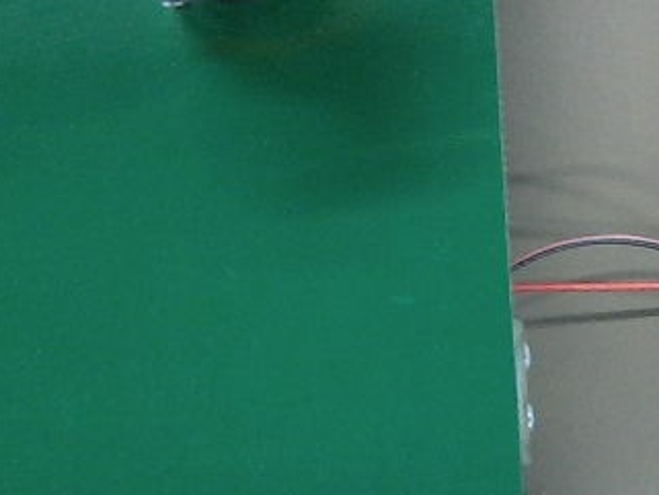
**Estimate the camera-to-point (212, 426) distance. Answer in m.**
~0.205 meters

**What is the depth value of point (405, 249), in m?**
~0.202 meters

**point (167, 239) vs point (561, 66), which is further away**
point (561, 66)

